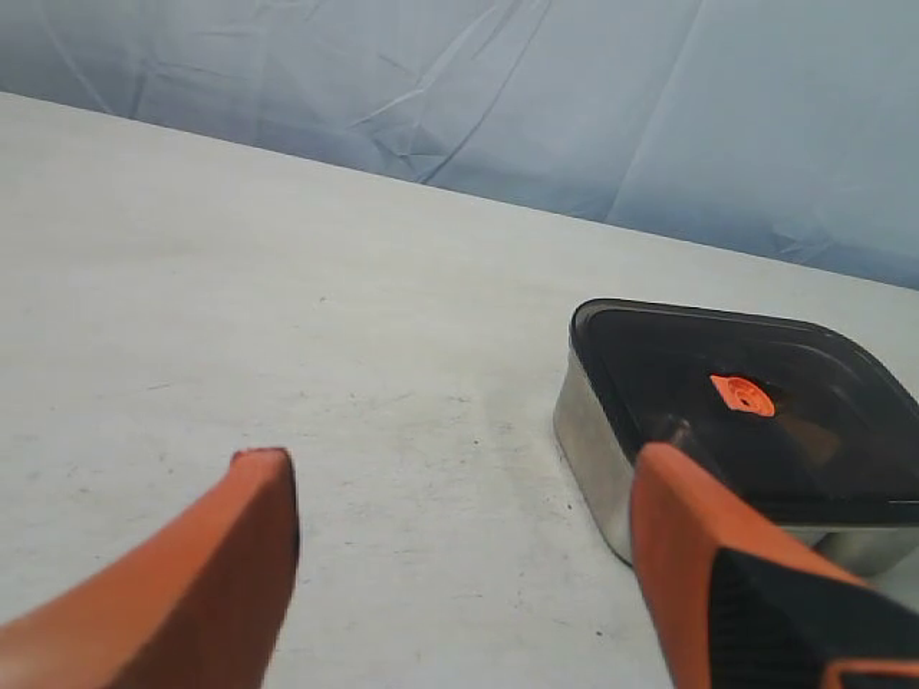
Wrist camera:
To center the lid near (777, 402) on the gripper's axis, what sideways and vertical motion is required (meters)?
It's 0.184 metres right and 0.122 metres down in the gripper's frame.
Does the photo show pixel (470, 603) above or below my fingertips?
Pixel (470, 603) appears below the fingertips in the photo.
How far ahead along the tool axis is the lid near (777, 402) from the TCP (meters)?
Roughly 0.267 metres ahead of the tips.
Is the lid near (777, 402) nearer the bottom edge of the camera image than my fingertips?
No.
